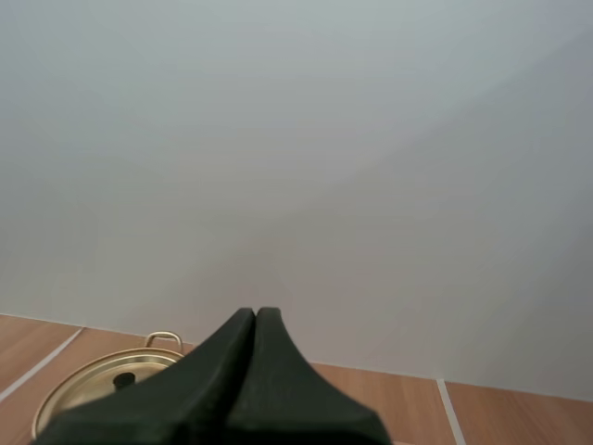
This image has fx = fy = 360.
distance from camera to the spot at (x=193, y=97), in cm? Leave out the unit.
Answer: 48.6
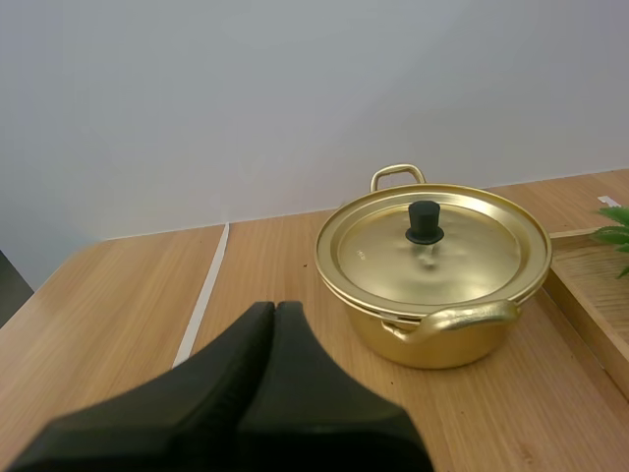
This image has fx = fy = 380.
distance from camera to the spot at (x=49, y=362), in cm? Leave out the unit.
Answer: 34.5
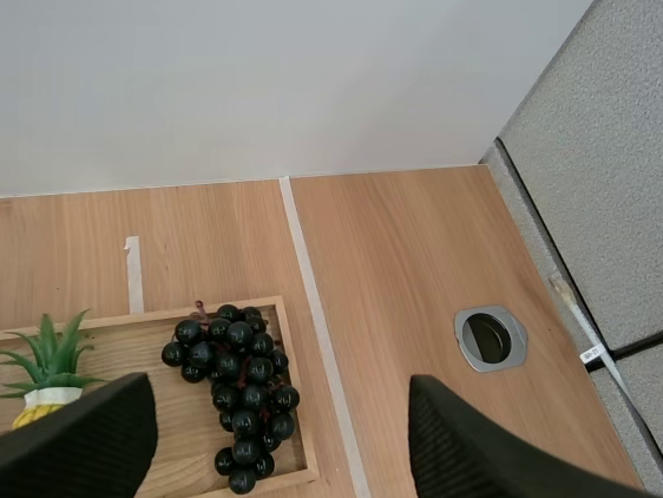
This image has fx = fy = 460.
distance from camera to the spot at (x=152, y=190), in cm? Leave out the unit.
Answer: 48.1
